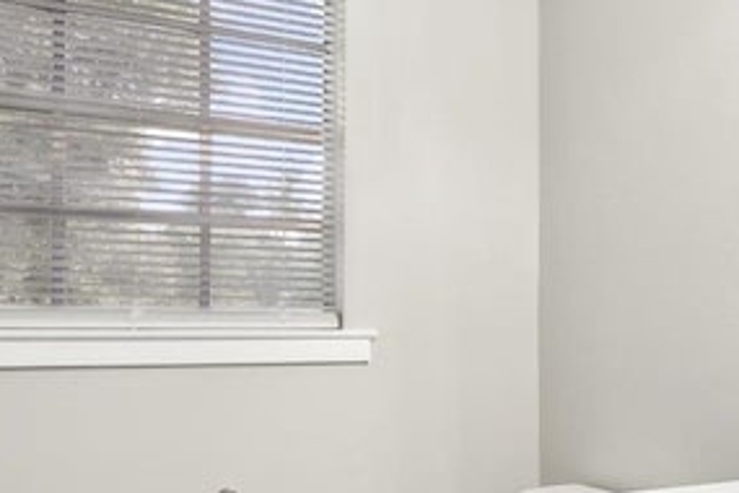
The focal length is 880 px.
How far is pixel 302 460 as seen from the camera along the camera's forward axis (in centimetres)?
204

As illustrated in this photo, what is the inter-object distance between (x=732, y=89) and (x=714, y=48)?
0.11 meters

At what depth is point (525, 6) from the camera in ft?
7.78

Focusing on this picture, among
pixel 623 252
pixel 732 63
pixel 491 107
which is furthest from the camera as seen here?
pixel 491 107

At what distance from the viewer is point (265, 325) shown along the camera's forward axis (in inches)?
81.0

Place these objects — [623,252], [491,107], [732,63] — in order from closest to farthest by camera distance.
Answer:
[732,63]
[623,252]
[491,107]

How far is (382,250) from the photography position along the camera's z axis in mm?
2159

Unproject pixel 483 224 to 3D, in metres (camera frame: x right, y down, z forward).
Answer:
(0.30, -0.06, 2.27)

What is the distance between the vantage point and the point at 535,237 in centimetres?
231

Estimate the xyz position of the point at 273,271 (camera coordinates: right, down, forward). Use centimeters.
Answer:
(-21, 6, 211)

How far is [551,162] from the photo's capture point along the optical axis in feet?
7.43

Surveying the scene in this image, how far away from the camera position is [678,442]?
5.65 feet

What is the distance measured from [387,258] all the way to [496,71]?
0.58 m

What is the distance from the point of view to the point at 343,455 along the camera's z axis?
2.08 m

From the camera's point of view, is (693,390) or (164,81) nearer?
(693,390)

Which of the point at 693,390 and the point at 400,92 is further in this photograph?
the point at 400,92

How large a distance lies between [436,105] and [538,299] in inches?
22.0

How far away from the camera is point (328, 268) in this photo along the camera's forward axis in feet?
7.09

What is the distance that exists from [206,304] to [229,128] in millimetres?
400

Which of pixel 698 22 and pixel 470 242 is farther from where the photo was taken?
pixel 470 242

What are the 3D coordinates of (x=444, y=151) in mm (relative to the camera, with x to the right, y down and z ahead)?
(195, -234, 2244)

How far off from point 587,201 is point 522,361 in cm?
46

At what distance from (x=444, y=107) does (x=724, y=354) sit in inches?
38.6
